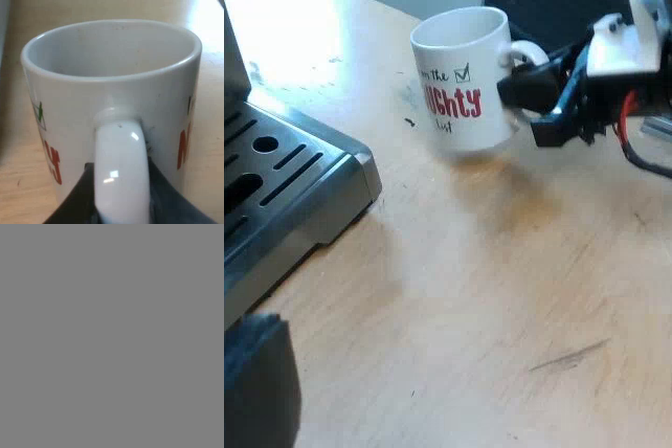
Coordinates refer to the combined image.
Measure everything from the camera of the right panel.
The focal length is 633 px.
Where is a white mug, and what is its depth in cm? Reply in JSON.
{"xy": [463, 77], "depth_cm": 48.8}
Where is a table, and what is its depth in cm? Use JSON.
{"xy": [491, 292], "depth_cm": 48.0}
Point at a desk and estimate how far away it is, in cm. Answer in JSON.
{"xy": [522, 280], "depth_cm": 49.0}
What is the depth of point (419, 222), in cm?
51.8
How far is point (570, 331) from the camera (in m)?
0.46
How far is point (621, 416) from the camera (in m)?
0.42
